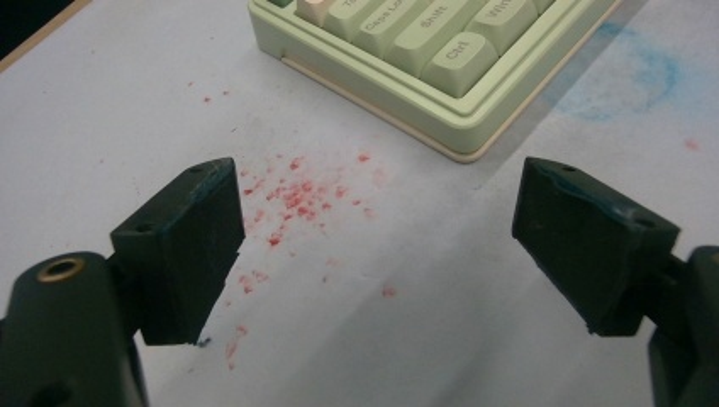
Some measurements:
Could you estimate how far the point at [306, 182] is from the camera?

About 15.8 centimeters.

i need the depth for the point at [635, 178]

About 11.8 centimeters.

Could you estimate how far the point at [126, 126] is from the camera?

About 21.9 centimeters.

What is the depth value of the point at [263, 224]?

About 15.5 centimeters.

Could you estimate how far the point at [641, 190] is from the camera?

About 11.6 centimeters.

